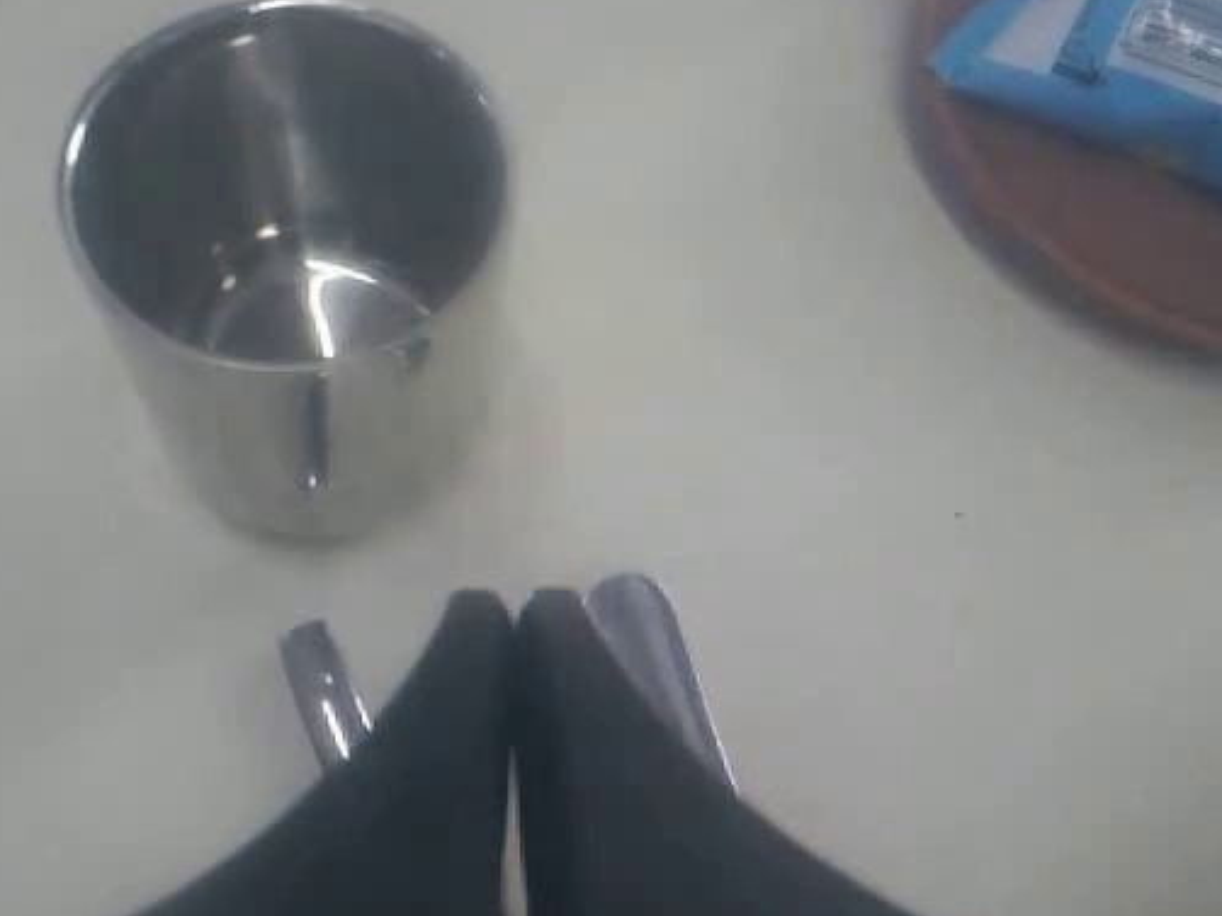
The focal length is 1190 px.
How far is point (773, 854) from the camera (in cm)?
7.1
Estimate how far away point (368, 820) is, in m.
0.074
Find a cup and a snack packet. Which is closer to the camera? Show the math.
Cup: pixel (280, 181), depth: about 21.7 cm
Snack packet: pixel (1150, 35), depth: about 26.3 cm
Compare the depths: 21.7 < 26.3
Closer: cup
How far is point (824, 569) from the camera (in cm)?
23.9
